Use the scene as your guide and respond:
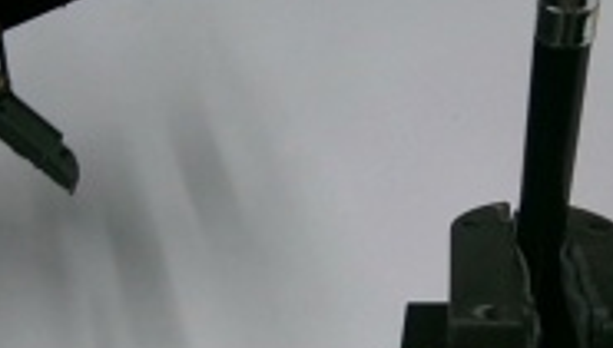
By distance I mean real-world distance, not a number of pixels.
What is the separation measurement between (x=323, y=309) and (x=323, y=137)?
0.11 metres

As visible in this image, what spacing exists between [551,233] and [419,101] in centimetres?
30.9

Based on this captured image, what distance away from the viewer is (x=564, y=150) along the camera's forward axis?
0.09m

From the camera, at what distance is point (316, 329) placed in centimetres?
32.5

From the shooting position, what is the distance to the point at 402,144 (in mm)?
379

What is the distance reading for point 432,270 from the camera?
322 millimetres

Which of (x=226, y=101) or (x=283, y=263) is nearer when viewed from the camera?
(x=283, y=263)

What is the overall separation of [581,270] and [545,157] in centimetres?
1.5

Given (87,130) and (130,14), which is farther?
(130,14)

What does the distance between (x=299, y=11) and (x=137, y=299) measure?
216 millimetres

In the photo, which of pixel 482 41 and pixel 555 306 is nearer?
pixel 555 306

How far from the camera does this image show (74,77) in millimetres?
516

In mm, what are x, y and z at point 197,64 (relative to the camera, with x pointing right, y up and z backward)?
(-66, 69, -483)

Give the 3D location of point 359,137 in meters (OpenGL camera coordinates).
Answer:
(0.029, 0.020, -0.394)

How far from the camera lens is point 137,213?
1.354ft

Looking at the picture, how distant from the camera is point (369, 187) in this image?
0.37 m

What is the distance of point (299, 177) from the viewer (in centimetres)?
39.0

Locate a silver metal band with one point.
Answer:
[568, 4]
